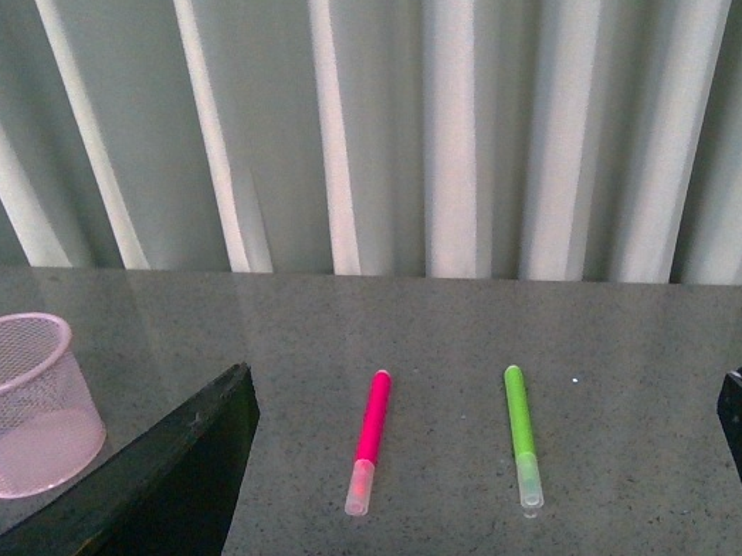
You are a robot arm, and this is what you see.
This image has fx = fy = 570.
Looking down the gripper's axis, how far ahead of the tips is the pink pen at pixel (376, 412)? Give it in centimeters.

25.2 centimeters.

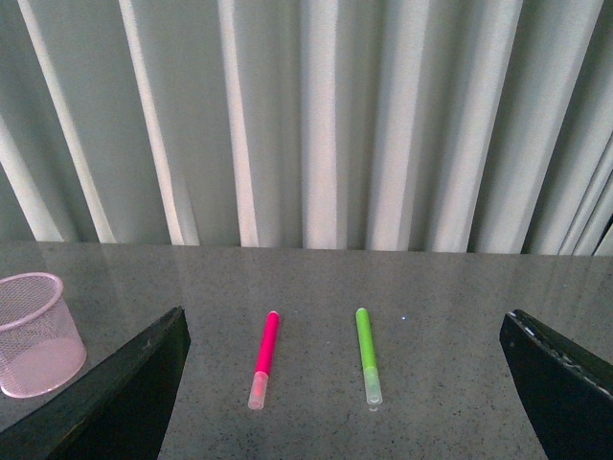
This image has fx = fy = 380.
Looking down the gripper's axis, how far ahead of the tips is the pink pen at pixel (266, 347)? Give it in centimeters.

23.9 centimeters.

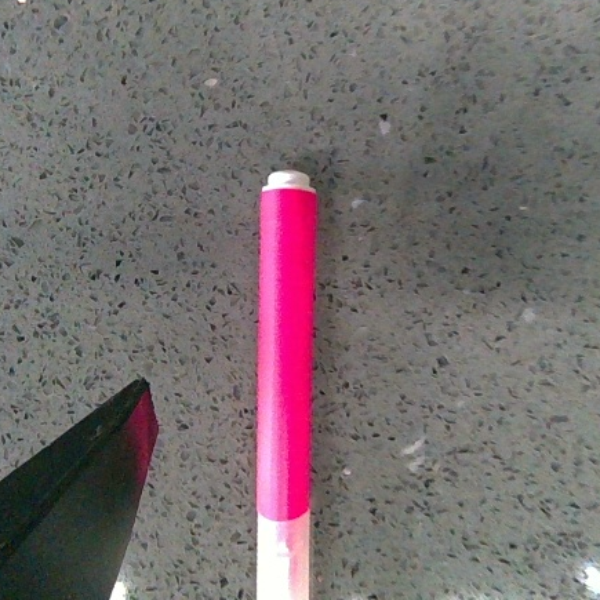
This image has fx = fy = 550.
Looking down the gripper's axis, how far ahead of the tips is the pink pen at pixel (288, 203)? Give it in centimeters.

6.3 centimeters.

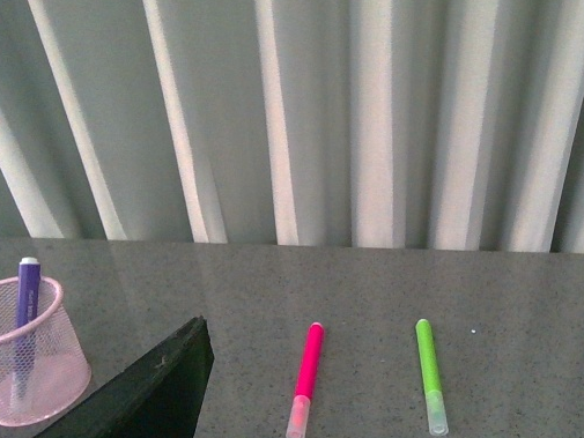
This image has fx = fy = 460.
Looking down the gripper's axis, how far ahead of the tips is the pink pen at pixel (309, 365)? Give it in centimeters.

23.8 centimeters.

